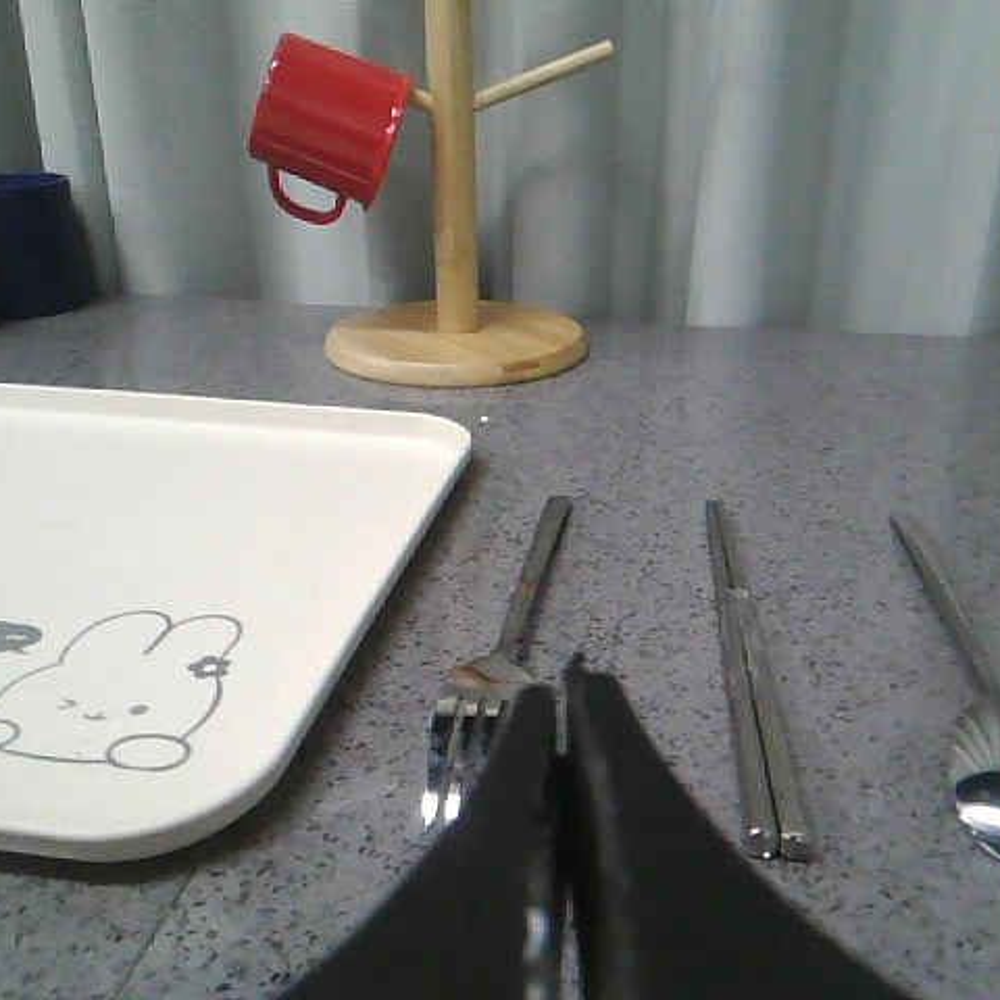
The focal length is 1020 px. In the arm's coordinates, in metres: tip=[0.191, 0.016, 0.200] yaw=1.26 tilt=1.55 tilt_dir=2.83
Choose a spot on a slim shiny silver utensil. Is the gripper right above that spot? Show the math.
Slim shiny silver utensil: pixel (776, 828)
Going straight down, the gripper lands: below the picture
Error right in the picture ≈ 0.048 m
Error up in the picture ≈ 0.091 m
Picture right, in the arm's axes = (cos(yaw), sin(yaw)) = (cos(1.26), sin(1.26)) = (0.306, 0.952)
Picture up, in the arm's axes = (-sin(yaw), cos(yaw)) = (-0.952, 0.306)
Move = error right · picture right + error up · picture up = 0.048 · (0.306, 0.952) + 0.091 · (-0.952, 0.306) = (-0.072, 0.074) m
Goal = tip + move = (0.191, 0.016) + (-0.072, 0.074) = (0.119, 0.090) m
Distance to move = √((-0.072)² + 0.074²) = 0.103 m
Lined up (within 0.02 m)? 0.103 ≥ 0.02, so no
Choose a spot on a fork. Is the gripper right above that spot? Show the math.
Fork: pixel (480, 688)
Going straight down, the gripper lands: below the picture
Error right in the picture ≈ -0.020 m
Error up in the picture ≈ 0.126 m
Picture right, in the arm's axes = (cos(yaw), sin(yaw)) = (cos(1.26), sin(1.26)) = (0.306, 0.952)
Picture up, in the arm's axes = (-sin(yaw), cos(yaw)) = (-0.952, 0.306)
Move = error right · picture right + error up · picture up = -0.020 · (0.306, 0.952) + 0.126 · (-0.952, 0.306) = (-0.126, 0.020) m
Goal = tip + move = (0.191, 0.016) + (-0.126, 0.020) = (0.065, 0.036) m
Distance to move = √((-0.126)² + 0.020²) = 0.128 m
Lined up (within 0.02 m)? 0.128 ≥ 0.02, so no
